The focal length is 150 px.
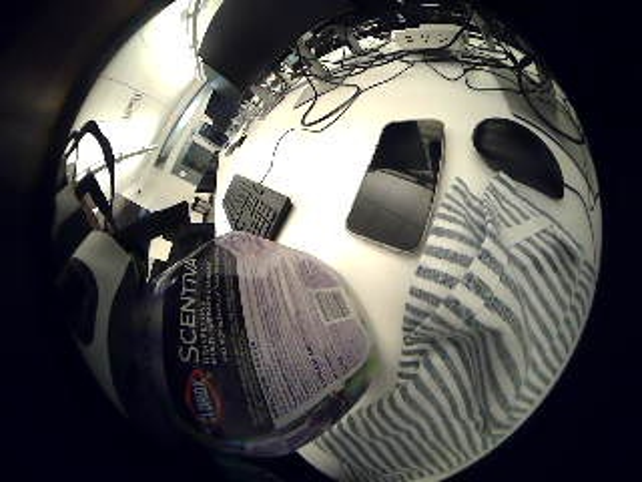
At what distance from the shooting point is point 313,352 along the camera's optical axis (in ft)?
0.202

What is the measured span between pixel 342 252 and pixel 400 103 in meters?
0.224

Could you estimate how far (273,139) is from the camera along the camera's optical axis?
0.345m

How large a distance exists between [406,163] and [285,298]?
0.144 metres

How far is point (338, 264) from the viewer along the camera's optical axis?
0.141 m

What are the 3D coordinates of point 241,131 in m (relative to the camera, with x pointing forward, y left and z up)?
(0.686, 0.477, 0.571)

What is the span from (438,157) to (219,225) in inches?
19.37

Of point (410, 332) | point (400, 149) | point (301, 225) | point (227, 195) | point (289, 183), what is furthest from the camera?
point (227, 195)

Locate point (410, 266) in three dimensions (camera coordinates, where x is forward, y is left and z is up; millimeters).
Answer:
(104, -64, -26)

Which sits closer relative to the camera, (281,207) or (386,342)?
(386,342)

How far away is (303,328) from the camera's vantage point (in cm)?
6.9

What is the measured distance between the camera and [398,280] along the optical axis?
106mm

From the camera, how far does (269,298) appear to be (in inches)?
2.77

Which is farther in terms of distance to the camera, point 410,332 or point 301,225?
point 301,225

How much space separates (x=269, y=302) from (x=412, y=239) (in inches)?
3.94

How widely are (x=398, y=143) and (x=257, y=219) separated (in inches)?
8.56

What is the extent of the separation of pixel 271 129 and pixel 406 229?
1.580 ft

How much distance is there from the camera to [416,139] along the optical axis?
121 millimetres

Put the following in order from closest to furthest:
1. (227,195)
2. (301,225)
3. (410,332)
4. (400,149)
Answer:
(410,332) < (400,149) < (301,225) < (227,195)

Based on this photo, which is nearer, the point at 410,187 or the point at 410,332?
the point at 410,332

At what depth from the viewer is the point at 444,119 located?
0.113 metres

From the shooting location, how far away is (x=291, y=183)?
0.228m

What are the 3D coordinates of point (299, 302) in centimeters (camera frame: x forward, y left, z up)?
(8.1, 1.5, -4.0)
